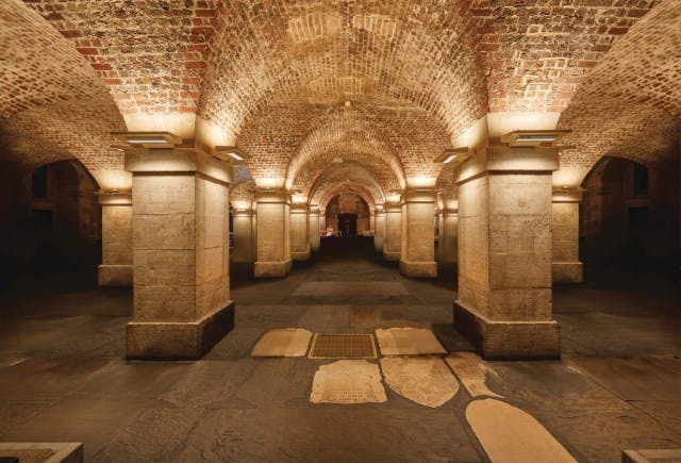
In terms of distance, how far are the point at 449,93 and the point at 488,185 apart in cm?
192

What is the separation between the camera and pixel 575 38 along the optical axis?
396 cm

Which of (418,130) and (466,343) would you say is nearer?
(466,343)

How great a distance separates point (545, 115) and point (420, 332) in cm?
386

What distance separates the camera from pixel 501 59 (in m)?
4.12

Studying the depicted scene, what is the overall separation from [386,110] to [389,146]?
7.11 feet

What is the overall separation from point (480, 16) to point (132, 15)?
4262mm

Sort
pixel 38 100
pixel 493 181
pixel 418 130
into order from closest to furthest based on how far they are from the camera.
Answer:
pixel 493 181, pixel 38 100, pixel 418 130

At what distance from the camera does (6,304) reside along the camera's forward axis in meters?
7.58

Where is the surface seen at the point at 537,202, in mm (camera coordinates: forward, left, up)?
(4457, -2817, 410)

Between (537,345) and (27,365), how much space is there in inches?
274

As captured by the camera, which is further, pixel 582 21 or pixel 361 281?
pixel 361 281

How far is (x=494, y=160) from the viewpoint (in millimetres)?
4461

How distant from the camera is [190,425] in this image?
2.93m

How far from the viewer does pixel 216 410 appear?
125 inches

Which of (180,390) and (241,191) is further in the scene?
(241,191)

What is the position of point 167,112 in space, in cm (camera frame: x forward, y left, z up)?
(451, 250, 172)

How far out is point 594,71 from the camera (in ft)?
19.1

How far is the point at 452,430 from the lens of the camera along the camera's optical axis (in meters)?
2.83

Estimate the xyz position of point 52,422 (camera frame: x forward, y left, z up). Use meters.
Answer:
(2.97, 2.74, -1.81)

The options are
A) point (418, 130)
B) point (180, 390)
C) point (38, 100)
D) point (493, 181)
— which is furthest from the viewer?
point (418, 130)

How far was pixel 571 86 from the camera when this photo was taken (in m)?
4.29

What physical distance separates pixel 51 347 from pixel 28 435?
106 inches
